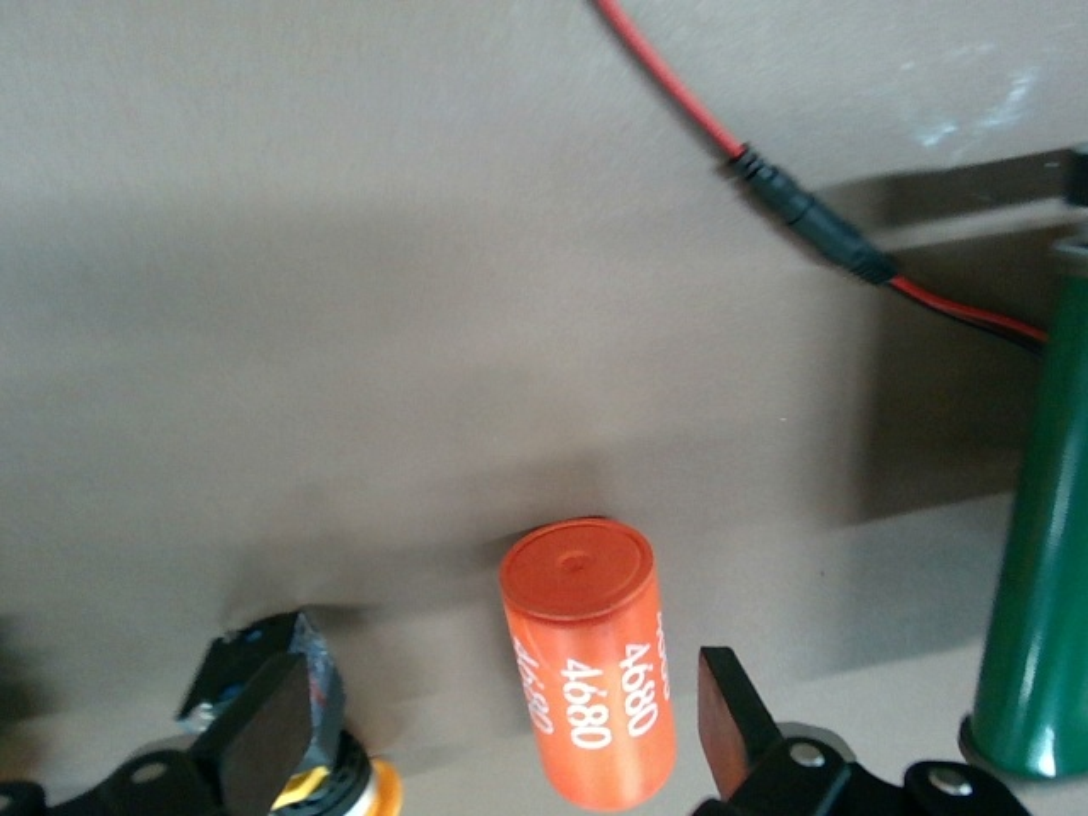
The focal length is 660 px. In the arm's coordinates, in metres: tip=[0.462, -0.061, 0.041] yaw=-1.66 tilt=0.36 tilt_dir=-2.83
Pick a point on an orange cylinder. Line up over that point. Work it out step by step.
Orange cylinder: pixel (580, 578)
Where the gripper would land: (498, 591)
Error right in the image ≈ 0.024 m
Error up in the image ≈ 0.004 m
Image right, in the arm's axes = (cos(yaw), sin(yaw)) = (cos(-1.66), sin(-1.66)) = (-0.089, -0.996)
Image up, in the arm's axes = (-sin(yaw), cos(yaw)) = (0.996, -0.089)
Move = error right × image right + error up × image up = 0.024 × (-0.089, -0.996) + 0.004 × (0.996, -0.089) = (0.002, -0.024) m
New position = tip + move = (0.462, -0.061) + (0.002, -0.024) = (0.464, -0.085) m
Length of the move = √(0.002² + (-0.024)²) = 0.024 m
Lined up to begin with (within 0.02 m)? 0.024 ≥ 0.02, so no
